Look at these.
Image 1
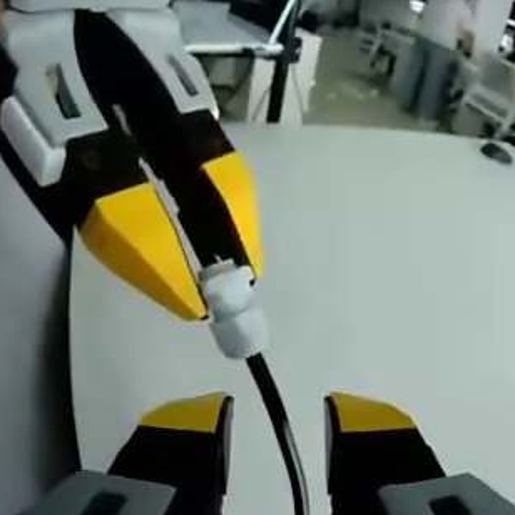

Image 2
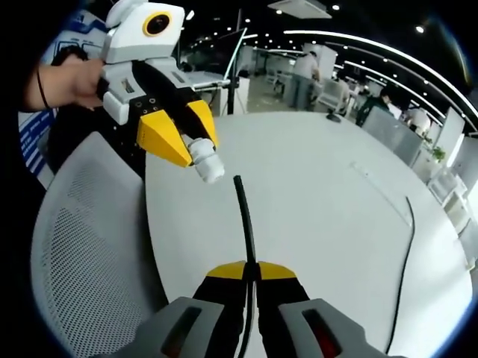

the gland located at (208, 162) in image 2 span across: 0.018 m
